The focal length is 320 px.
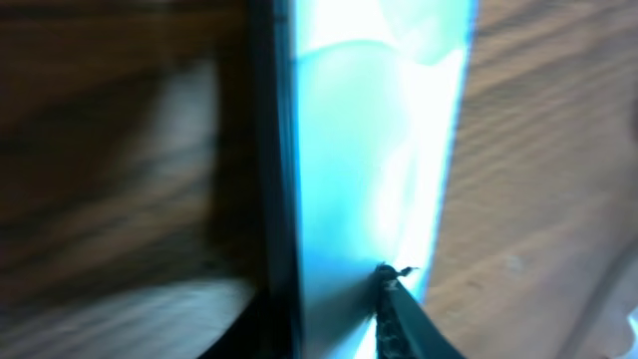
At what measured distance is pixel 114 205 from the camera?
0.074 m

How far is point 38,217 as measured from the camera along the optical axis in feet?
0.221

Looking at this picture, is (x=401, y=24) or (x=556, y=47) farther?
(x=556, y=47)

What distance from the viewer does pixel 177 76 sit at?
6.9 cm

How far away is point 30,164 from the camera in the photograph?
63mm

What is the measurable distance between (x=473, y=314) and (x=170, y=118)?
0.636 ft

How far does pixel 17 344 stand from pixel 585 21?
0.215m

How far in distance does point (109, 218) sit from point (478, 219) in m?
0.145

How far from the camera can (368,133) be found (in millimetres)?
81

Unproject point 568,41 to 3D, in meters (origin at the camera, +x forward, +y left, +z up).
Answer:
(0.131, -0.102, 0.057)

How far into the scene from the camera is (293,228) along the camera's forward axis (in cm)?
8.4

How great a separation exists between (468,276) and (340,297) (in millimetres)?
107

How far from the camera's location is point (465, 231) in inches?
5.85

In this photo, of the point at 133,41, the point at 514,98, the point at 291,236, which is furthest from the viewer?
the point at 514,98

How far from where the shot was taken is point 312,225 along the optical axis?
8.4cm

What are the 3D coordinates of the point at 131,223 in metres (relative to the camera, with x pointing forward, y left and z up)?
(0.077, 0.045, -0.010)

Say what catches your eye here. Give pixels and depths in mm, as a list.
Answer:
- screen (369, 150): 83 mm

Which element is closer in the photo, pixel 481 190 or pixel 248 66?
pixel 248 66
